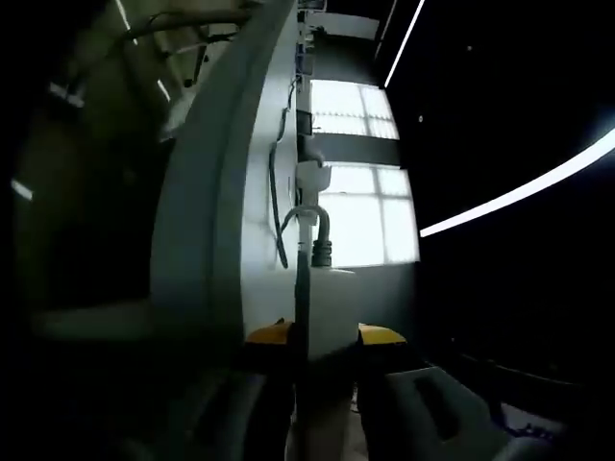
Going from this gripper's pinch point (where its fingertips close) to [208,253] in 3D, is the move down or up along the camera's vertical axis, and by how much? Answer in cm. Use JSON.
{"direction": "up", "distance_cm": 3.4}

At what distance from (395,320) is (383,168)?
8.808 feet

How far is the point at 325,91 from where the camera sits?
12.281ft

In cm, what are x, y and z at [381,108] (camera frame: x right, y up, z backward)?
(137.4, 277.8, -381.1)

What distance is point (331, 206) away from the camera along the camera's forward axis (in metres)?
3.245

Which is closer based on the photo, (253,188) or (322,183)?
(253,188)

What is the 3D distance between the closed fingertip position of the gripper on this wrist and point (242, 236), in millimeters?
73

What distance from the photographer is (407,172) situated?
137.06 inches

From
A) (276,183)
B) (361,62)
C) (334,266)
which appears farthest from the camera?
(361,62)

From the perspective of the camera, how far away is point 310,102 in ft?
11.933

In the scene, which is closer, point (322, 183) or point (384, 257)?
point (322, 183)

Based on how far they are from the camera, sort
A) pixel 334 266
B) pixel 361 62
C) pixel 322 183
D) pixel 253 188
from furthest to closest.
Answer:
pixel 361 62
pixel 334 266
pixel 322 183
pixel 253 188

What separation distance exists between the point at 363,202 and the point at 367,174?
1.767 ft

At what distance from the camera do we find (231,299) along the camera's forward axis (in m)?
0.128

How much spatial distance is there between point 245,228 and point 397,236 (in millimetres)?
3381

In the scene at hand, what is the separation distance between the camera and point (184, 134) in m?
0.150

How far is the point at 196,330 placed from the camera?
0.120 m

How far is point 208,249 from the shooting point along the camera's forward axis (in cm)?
13.3

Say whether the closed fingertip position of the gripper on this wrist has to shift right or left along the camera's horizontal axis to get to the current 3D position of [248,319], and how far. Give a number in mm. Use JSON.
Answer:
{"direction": "left", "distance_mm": 54}

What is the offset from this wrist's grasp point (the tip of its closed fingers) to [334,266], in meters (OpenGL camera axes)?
(0.215, -0.497, -2.956)

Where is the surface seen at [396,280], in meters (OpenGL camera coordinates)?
(1.244, -0.826, -3.114)

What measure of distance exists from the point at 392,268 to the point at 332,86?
161.32 inches

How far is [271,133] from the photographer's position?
26.4 cm

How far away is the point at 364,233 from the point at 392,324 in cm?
160.3

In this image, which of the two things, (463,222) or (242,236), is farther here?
(463,222)

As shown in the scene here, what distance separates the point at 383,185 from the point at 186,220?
11.707 ft

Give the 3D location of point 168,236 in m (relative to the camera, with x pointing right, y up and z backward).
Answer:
(-0.125, -0.005, -0.131)
